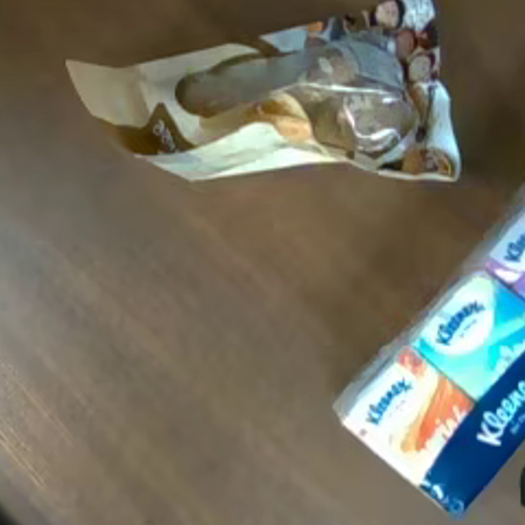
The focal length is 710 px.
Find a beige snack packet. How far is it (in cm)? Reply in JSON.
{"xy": [322, 95], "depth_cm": 38.3}
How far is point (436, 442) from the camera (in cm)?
35.0
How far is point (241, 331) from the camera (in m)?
0.43
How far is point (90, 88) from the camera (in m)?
0.41
